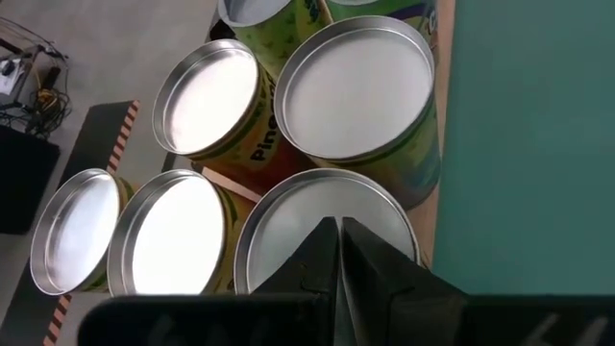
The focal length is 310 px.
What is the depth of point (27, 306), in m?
1.640
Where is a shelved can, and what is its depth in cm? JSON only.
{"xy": [78, 220], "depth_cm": 16.1}
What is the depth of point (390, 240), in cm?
9.8
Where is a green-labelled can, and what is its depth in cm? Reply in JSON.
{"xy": [272, 24], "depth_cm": 16.1}
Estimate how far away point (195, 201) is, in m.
0.132
